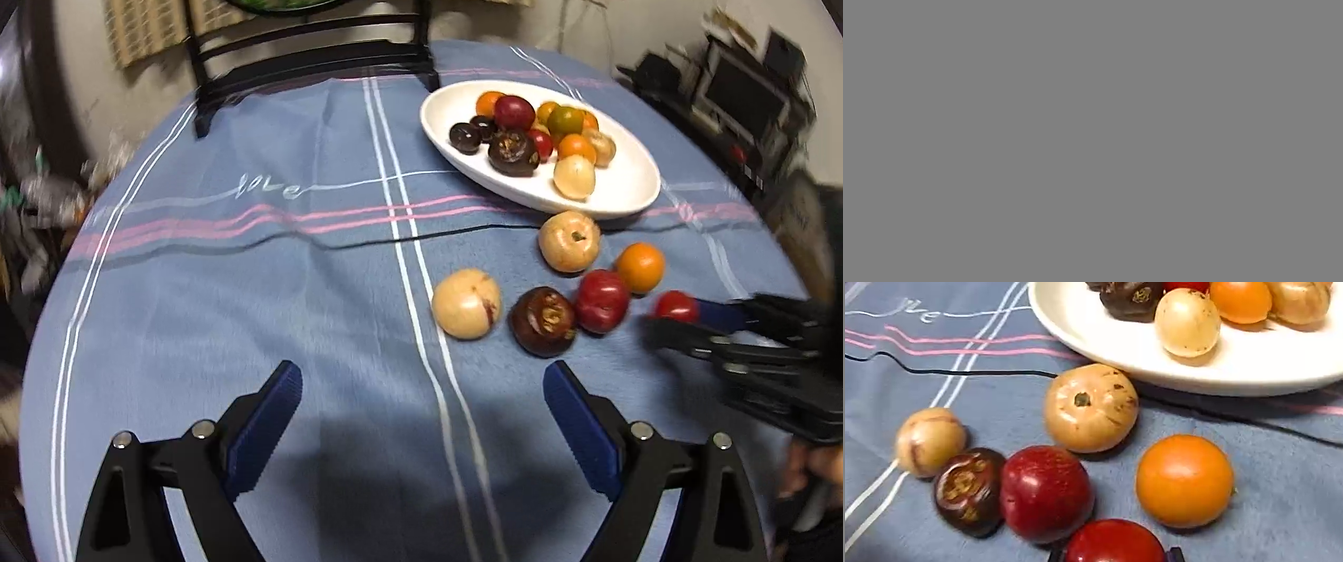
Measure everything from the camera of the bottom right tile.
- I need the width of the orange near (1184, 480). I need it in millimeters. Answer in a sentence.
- Side to side, the width of the orange near (1184, 480) is about 38 millimeters.
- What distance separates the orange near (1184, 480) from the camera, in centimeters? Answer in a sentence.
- The orange near (1184, 480) has a depth from the camera of 13.4 centimeters.
